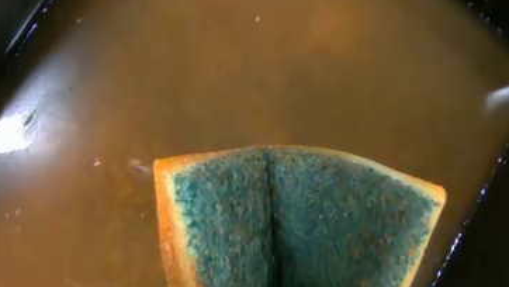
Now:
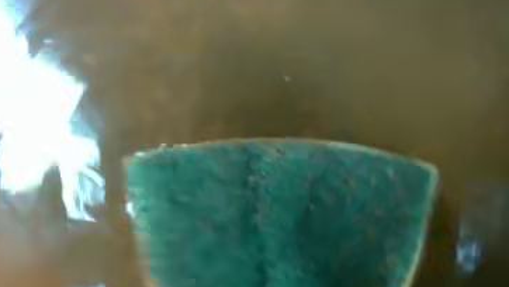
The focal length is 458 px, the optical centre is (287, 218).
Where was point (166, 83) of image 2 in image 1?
[261, 94]
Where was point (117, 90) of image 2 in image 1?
[234, 88]
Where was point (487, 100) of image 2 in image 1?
[418, 164]
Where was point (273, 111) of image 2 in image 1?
[310, 129]
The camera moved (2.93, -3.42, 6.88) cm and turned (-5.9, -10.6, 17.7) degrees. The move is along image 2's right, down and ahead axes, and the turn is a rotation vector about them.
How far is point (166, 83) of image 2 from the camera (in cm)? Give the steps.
In image 1: (261, 94)
Lens distortion: small
Without the rotation = (261, 94) rotated by (5.9, 10.6, -17.7) degrees = (300, 44)
Parallax in x = 300 - 166 = 134 px
Pixels from centre = 300 - 287 = 13 px
Depth = (focal length × move right - pixels from centre × move ahead) / parallax = (458 × 2.93 - 13 × 6.88) / 134 = (1341.94 - 89.44) / 134 = 1252.5 / 134 = 9.3 cm
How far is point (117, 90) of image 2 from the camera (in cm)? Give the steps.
In image 1: (234, 88)
Lens distortion: small
Without the rotation = (234, 88) rotated by (5.9, 10.6, -17.7) degrees = (272, 48)
Parallax in x = 272 - 117 = 155 px
Pixels from centre = 272 - 287 = -15 px
Depth = (focal length × move right - pixels from centre × move ahead) / parallax = (458 × 2.93 - (-15) × 6.88) / 155 = (1341.94 - (-103.2)) / 155 = 1445.14 / 155 = 9.3 cm
